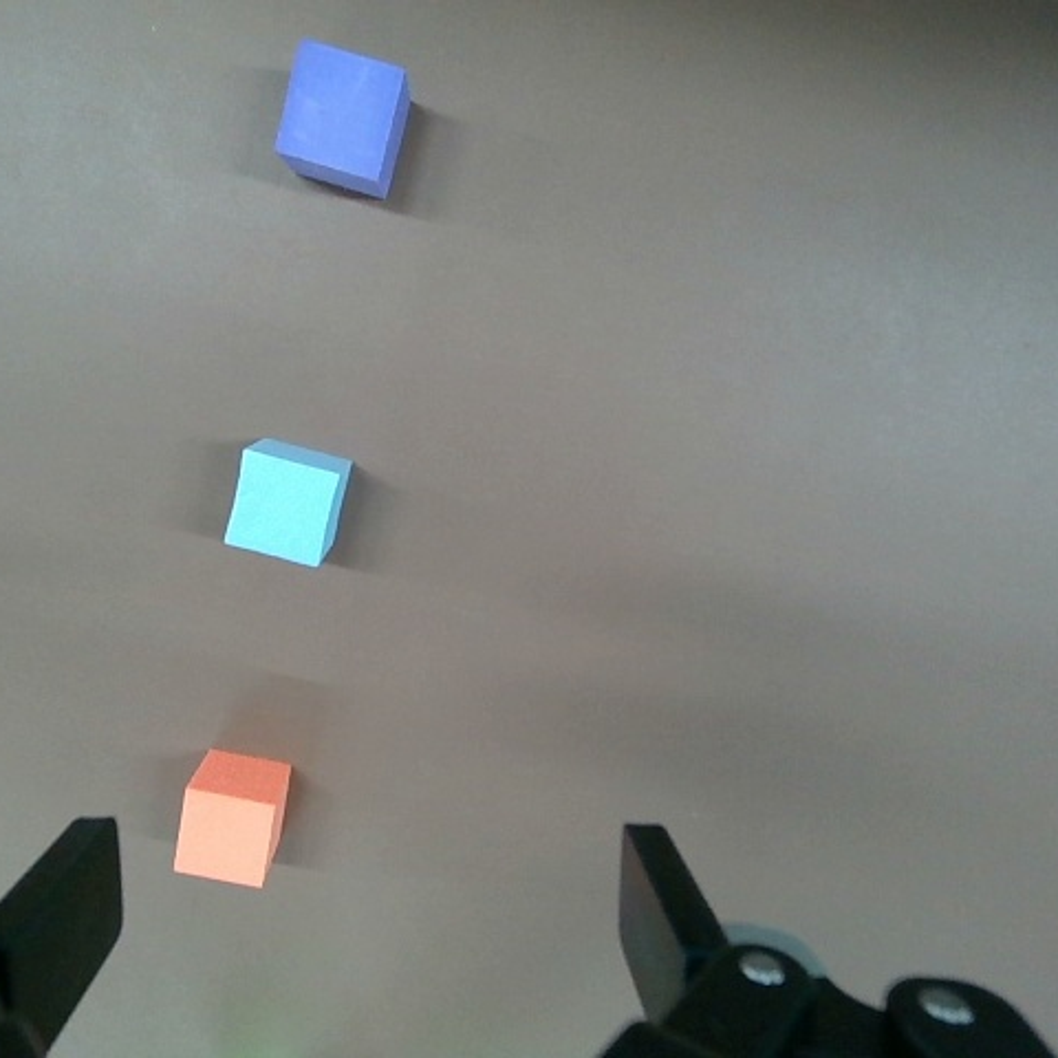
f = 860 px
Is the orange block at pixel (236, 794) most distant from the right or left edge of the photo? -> right
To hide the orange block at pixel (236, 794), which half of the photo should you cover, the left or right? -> left
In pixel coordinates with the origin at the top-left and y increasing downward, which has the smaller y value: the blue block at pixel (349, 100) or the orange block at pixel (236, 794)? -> the blue block
